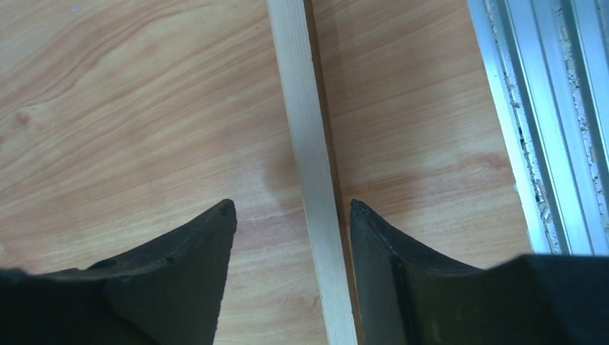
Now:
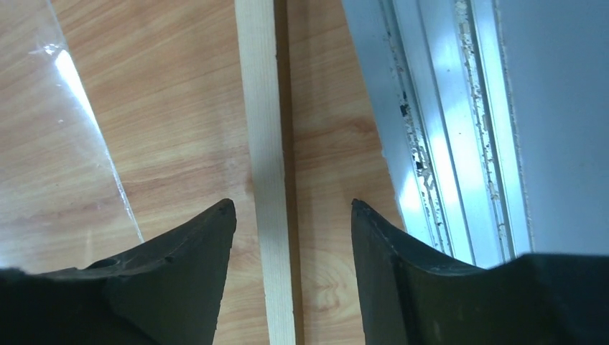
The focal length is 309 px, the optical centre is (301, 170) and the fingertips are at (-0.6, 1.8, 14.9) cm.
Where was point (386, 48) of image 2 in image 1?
[503, 86]
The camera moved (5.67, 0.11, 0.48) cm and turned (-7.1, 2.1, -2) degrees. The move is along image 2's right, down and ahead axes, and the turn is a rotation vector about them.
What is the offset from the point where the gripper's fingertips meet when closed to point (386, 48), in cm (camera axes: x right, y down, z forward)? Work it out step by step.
Same point in image 1: (503, 86)
Lens distortion: small
Without the rotation = (503, 86) rotated by (7.1, -2.1, 2) degrees = (498, 53)
Parallax in x = 498 − 386 = 112 px
Pixels from centre = 498 − 301 = 197 px
Depth = (focal length × move right − pixels from centre × move ahead) ÷ parallax = (309 × 5.67 − 197 × 0.48) ÷ 112 = (1752.03 − 94.56) ÷ 112 = 1657.47 ÷ 112 = 14.8 cm
Right of the camera = (x − centre x) × depth ÷ focal length = (386 − 301) × 14.8 ÷ 309 = 4.1 cm
Down from the camera = (y − centre y) × depth ÷ focal length = (48 − 170) × 14.8 ÷ 309 = -5.8 cm
From the fingertips = (right, down, depth) − fingertips = (4.1, -5.8, 14.8) − (-0.6, 1.8, 14.9) = (4.7, -7.6, -0.1) cm
Would closing now pinch that exact spot? no
